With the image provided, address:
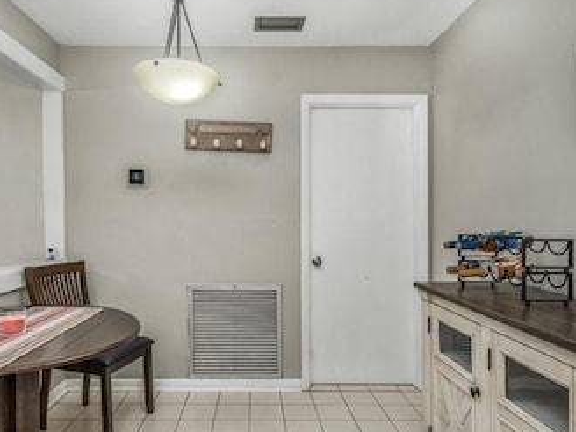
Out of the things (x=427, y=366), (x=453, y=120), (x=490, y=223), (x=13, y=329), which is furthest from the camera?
(x=453, y=120)

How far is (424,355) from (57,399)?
246 centimetres

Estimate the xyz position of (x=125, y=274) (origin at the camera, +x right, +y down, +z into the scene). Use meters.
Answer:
(-1.23, 0.45, 2.77)

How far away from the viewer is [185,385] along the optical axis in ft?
9.16

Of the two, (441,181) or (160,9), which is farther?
(441,181)

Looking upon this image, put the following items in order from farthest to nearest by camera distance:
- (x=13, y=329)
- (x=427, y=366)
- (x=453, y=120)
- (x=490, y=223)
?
(x=453, y=120)
(x=490, y=223)
(x=427, y=366)
(x=13, y=329)

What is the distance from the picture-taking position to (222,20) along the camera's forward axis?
255 cm

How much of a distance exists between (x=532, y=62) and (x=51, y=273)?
2917 millimetres

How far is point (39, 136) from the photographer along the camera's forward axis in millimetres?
2629

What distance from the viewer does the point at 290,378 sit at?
9.52 feet

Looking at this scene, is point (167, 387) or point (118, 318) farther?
point (167, 387)

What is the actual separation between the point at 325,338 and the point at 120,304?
5.14 ft

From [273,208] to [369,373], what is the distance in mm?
1460

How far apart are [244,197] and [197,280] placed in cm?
71

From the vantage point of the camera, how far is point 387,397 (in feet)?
9.32

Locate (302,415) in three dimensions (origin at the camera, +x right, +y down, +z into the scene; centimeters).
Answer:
(7, 132, 253)

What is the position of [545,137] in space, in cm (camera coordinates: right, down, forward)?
(115, -35, 197)

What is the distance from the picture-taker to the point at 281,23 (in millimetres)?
2650

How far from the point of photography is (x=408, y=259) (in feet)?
10.1

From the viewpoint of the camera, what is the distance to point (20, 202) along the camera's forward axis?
2435 millimetres

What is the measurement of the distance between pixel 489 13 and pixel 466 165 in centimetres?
85

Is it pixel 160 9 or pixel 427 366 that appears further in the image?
pixel 160 9

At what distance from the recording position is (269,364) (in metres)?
2.88
